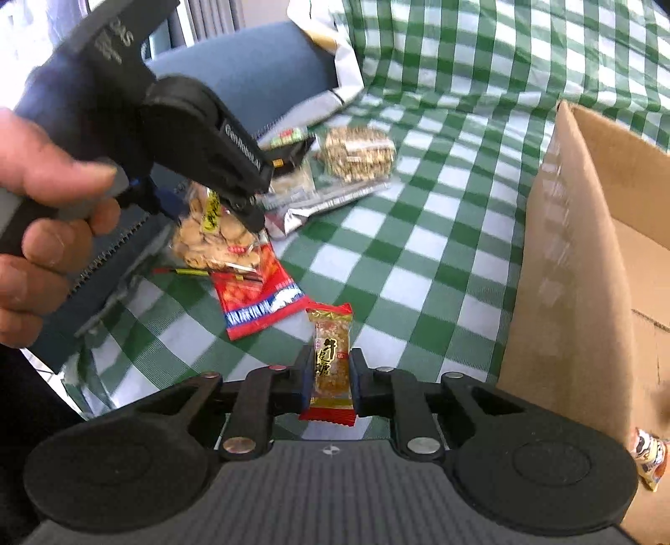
Of the small wrapped candy at <331, 364> and the red packet at <259, 294>, the lower depth value goes to the small wrapped candy.
From where the picture was taken, the point at <135, 346> is about 20 centimeters away.
The depth of the point at <454, 92> minus the depth of the open cardboard box at <578, 250> comes out to 31 centimeters.
The distance from the camera to the point at <148, 284> is 23 centimeters.
